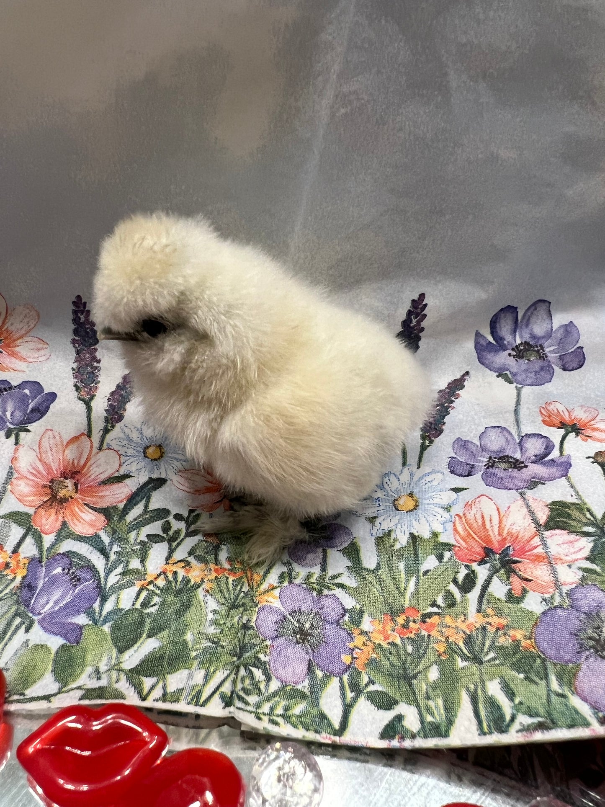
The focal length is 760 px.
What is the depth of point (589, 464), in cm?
20.1
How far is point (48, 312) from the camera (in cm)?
23.1
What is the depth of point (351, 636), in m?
0.176
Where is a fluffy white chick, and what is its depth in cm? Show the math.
Location: (256, 373)
Edges: (111, 235), (373, 486)
Size in pixels = √((373 - 111)² + (486 - 235)²) = 363 px
Actual size ≈ 8.3 cm
Depth = focal length · actual size / size in pixels = 760 · 8.3 / 363 = 17.4 cm
